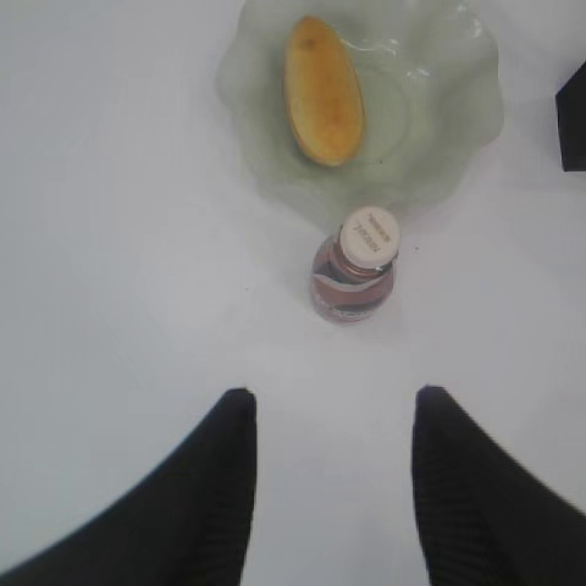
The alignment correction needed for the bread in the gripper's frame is 4 mm to the left and 26 mm up.
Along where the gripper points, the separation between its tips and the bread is 353 mm.
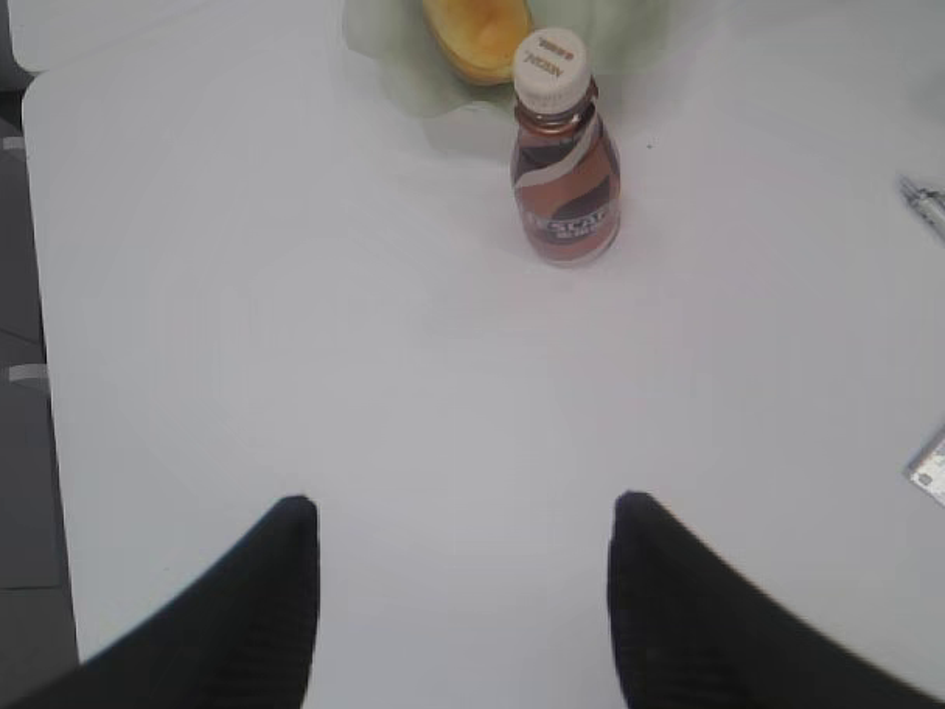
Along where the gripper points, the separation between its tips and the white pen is 331 mm.
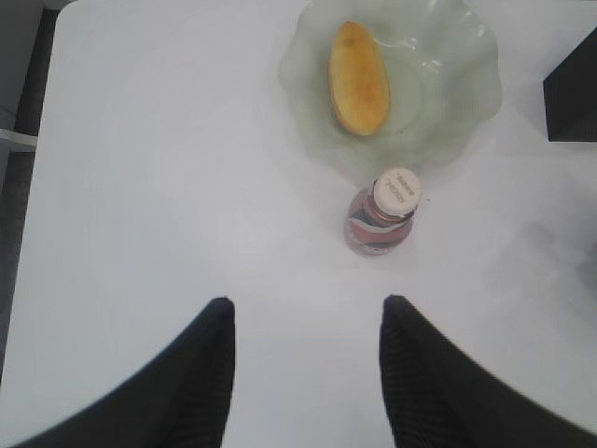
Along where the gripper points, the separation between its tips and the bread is 353 mm.
